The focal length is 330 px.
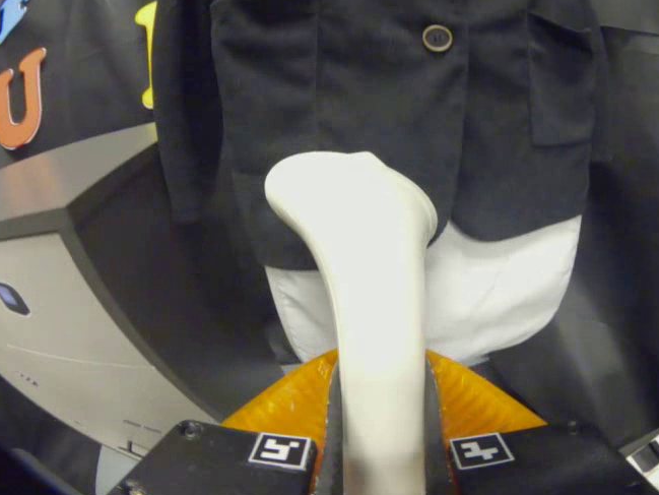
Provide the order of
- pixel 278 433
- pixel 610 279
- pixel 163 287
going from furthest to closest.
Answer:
1. pixel 610 279
2. pixel 163 287
3. pixel 278 433

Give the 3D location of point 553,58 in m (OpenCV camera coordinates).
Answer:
(0.183, -0.185, 0.182)

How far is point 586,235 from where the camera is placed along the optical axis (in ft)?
1.790

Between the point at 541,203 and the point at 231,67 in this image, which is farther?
the point at 541,203

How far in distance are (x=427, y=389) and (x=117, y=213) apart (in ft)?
0.739

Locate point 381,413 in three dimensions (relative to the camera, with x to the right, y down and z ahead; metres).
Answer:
(0.015, 0.067, 0.100)

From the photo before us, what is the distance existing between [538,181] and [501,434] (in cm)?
24.2

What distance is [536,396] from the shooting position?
75.6 cm

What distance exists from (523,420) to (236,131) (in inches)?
9.39

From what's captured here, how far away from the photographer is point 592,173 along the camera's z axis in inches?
18.43

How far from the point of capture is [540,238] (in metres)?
0.261

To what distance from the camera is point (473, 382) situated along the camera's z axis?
0.105m

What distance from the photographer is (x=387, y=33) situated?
17.8 cm

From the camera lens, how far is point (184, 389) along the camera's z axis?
10.50 inches

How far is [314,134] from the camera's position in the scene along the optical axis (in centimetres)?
21.1

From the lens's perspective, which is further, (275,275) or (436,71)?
(275,275)

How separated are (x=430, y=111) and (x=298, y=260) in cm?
16.0
